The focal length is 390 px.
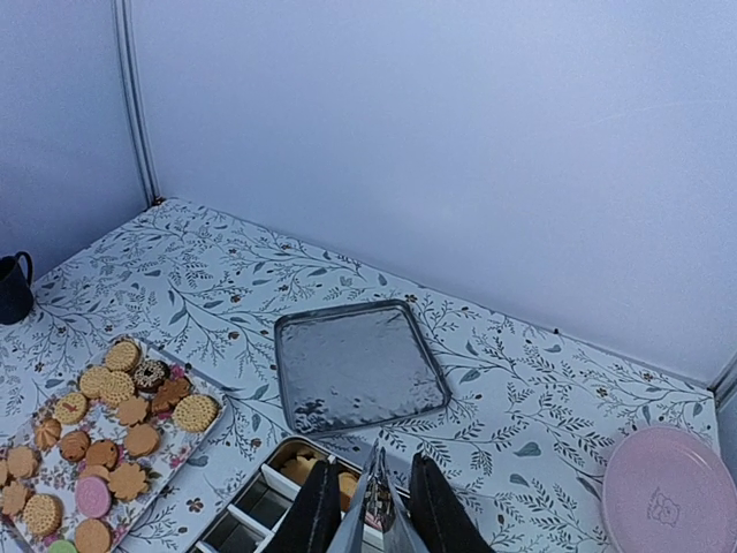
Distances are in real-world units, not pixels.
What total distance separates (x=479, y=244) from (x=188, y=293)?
0.434 metres

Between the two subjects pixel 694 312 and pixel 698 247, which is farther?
pixel 694 312

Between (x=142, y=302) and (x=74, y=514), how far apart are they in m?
0.337

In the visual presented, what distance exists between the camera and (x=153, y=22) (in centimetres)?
56.6

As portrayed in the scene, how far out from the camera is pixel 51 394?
37.9 centimetres

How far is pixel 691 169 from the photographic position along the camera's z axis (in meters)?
0.334

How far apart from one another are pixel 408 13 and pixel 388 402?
0.457 metres

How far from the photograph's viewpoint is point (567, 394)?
429 millimetres

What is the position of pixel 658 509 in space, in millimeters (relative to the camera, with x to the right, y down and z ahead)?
(309, 252, 288)

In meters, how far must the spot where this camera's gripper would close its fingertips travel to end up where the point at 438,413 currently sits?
0.343

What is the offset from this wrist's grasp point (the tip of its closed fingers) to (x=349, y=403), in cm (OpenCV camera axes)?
(-2.4, 9.0, 32.2)

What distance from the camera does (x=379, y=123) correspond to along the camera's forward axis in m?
0.501

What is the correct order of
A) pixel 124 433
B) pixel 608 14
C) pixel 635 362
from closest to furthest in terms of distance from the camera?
pixel 608 14, pixel 124 433, pixel 635 362

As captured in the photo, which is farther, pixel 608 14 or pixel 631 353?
pixel 631 353

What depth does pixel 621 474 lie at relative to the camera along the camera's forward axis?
322mm

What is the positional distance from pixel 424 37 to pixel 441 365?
0.401 meters

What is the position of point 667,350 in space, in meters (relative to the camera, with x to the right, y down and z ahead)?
(0.440, 0.113, 0.458)

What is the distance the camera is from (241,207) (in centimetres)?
72.0

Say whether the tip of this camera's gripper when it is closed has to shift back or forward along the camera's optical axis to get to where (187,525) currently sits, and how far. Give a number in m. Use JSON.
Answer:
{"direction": "forward", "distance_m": 0.196}

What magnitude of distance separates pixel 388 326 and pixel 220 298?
0.815 feet

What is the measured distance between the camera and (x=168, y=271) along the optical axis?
0.594 meters

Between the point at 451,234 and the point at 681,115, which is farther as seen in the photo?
the point at 451,234

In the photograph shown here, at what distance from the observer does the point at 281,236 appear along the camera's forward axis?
2.245 ft

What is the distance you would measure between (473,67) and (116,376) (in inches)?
22.10

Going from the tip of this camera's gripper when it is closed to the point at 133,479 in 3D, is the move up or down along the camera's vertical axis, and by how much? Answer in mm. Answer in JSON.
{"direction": "down", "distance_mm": 151}

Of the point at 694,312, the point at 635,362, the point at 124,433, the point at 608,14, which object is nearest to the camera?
the point at 608,14

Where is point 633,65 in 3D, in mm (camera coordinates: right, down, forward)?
(284, -224, 313)
